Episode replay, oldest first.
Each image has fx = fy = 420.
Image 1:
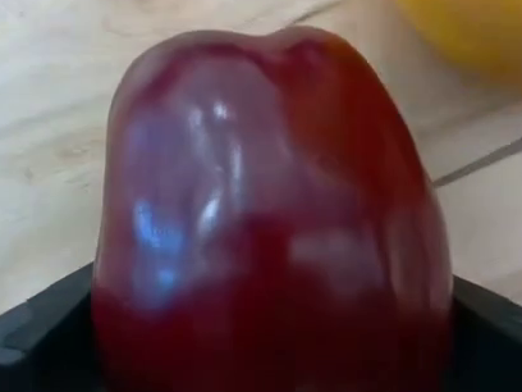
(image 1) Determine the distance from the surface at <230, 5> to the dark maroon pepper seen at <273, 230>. about 3 inches
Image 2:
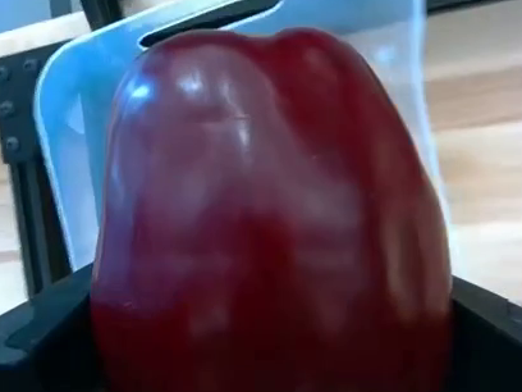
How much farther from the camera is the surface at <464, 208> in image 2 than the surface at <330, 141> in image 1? 5 inches
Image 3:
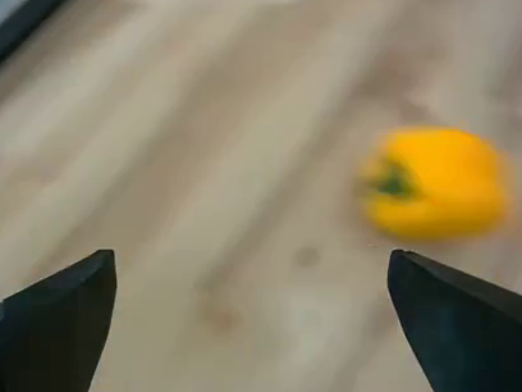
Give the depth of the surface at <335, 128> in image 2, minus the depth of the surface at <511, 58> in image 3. -12 inches
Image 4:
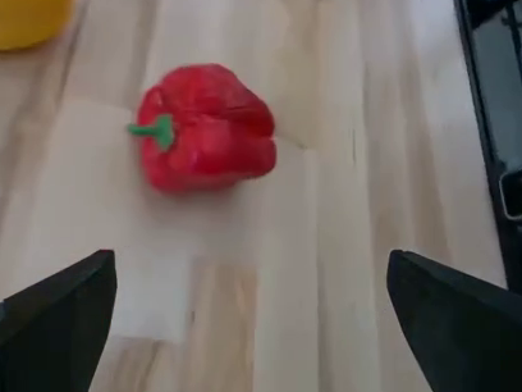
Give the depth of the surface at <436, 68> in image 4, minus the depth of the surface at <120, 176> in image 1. 14 inches
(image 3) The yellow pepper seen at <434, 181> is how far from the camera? about 10 inches
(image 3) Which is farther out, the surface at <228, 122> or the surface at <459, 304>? the surface at <228, 122>
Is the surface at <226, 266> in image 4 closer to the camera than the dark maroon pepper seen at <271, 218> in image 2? no
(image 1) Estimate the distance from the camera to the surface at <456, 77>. about 4 inches
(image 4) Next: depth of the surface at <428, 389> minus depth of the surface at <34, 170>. about 3 inches
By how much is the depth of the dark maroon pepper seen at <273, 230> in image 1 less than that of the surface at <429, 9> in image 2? 5 inches
